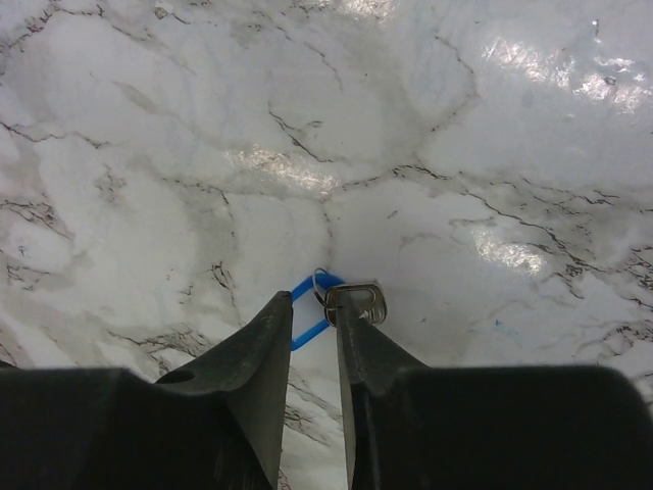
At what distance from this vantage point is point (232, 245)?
0.168 metres

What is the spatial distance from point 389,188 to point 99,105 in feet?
0.390

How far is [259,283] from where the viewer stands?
0.172 metres

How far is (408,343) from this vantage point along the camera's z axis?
0.166 m

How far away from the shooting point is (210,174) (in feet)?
0.517

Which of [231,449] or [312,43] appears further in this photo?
[312,43]

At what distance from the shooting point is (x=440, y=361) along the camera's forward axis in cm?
16.6

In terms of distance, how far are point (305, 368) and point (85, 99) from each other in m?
0.146

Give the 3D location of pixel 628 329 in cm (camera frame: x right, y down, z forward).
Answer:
(10.8, 3.0, 14.3)

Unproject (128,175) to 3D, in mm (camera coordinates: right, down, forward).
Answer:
(-84, -30, 167)

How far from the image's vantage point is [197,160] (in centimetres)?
15.7

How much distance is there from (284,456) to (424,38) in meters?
0.204

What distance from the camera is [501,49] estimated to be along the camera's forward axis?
0.120 meters

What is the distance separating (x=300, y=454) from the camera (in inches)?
8.18

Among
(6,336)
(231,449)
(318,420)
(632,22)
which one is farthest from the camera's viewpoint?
(6,336)

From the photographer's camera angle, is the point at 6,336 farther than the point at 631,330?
Yes

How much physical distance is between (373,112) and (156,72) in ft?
0.270

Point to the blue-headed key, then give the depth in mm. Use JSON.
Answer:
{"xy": [311, 314], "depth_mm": 171}
